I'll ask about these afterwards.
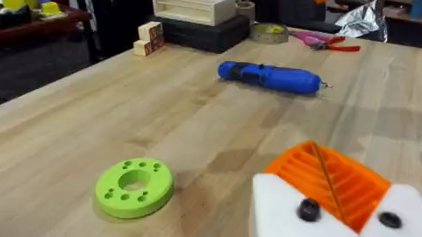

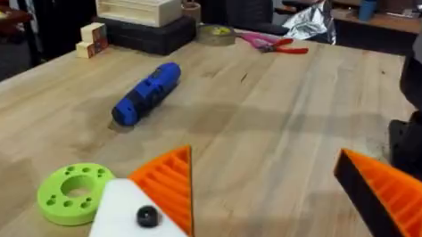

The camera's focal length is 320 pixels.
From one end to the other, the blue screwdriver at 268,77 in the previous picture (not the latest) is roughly 8.2in.
